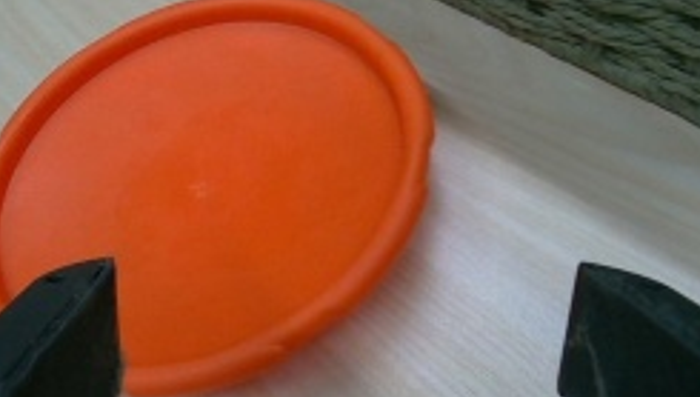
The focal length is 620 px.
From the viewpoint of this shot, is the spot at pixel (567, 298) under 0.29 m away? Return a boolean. true
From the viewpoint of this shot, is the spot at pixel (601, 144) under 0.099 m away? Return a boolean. false
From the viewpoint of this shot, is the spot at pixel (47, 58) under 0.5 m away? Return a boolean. true
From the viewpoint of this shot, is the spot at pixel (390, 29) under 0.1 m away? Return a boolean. false
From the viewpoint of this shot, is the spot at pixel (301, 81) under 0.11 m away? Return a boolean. false
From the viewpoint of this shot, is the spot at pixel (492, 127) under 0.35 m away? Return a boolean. true
